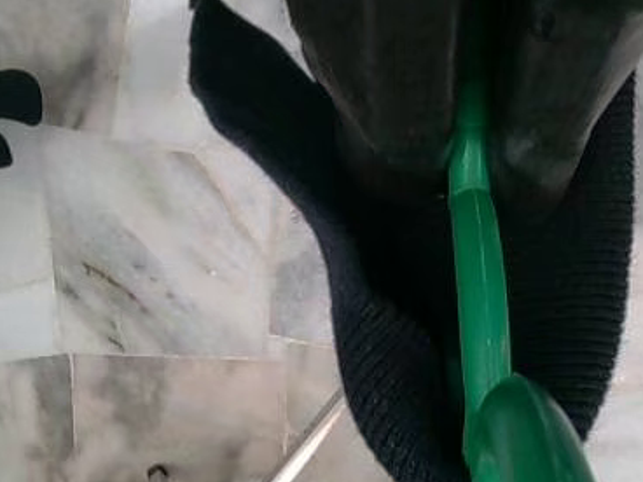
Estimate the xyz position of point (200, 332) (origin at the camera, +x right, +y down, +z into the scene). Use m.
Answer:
(-0.168, 0.131, 1.010)

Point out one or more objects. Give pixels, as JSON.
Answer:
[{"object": "green hanger", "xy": [484, 275]}]

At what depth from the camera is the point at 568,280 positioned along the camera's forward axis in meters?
0.095

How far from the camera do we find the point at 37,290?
1.052 meters

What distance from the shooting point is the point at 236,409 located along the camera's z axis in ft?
3.442

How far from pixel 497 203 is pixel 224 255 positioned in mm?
877

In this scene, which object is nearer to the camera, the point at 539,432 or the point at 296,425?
the point at 539,432

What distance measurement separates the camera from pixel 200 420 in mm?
1074

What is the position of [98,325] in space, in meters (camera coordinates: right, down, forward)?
(-0.317, 0.124, 1.050)

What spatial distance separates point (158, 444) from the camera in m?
1.114

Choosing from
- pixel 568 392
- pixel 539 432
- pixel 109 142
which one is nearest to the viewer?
pixel 539 432

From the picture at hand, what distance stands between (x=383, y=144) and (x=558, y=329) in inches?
1.57

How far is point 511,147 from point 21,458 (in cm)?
128.6

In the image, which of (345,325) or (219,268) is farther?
(219,268)

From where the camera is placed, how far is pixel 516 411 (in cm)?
6.3

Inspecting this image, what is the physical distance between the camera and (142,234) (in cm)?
97.0

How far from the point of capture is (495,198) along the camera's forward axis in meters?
0.083

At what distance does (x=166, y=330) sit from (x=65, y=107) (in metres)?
0.329
